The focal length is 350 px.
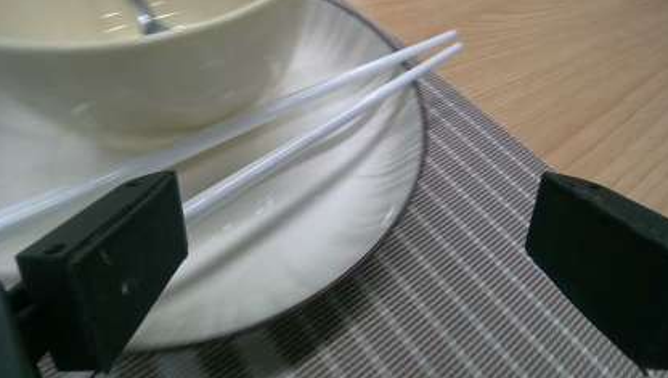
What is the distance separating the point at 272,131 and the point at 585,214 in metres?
0.12

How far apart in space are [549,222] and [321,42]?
5.55 inches

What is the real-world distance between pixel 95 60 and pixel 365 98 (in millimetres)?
111

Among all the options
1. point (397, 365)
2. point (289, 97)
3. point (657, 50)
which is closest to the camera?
point (397, 365)

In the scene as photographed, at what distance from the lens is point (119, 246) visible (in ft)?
0.20

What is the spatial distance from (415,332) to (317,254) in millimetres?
44

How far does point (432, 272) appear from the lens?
0.442 ft

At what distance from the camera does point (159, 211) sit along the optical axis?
7.5 cm

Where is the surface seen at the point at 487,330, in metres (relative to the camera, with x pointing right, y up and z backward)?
(0.055, -0.051, -0.124)

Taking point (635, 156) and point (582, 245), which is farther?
point (635, 156)

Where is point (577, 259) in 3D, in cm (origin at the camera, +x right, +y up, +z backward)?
(5.3, -1.5, -7.5)

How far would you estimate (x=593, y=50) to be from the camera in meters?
0.23

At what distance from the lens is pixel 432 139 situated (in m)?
0.17

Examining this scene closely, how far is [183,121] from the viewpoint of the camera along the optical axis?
109mm

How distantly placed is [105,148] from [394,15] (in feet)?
0.63

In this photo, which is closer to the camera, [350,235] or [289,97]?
[350,235]

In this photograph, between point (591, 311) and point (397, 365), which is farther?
point (397, 365)

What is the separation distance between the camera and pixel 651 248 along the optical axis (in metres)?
0.06

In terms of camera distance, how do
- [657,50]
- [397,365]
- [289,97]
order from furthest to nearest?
[657,50] → [289,97] → [397,365]

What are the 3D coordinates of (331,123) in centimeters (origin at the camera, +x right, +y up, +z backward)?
(-0.1, 3.1, -16.3)

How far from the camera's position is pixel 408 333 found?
0.398ft

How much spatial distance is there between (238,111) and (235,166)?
3.2cm

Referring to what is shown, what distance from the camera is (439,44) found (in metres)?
0.21
